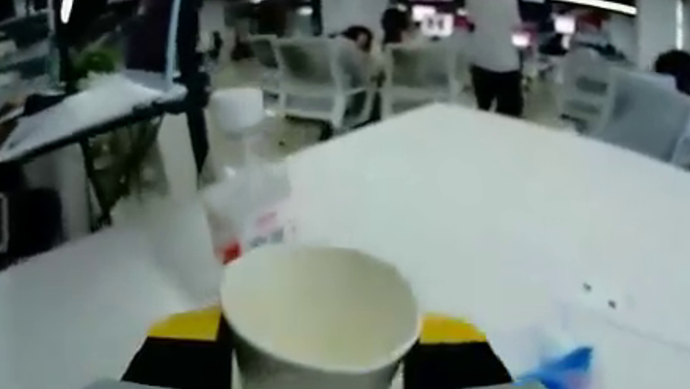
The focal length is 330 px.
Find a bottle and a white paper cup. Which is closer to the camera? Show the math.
Bottle: at (246, 198), depth ≈ 18.9 cm
White paper cup: at (323, 317), depth ≈ 8.5 cm
Depths: 8.5 < 18.9
Answer: white paper cup
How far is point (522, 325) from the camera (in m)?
0.206
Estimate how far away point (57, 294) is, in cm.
25.0
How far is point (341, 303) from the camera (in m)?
0.091
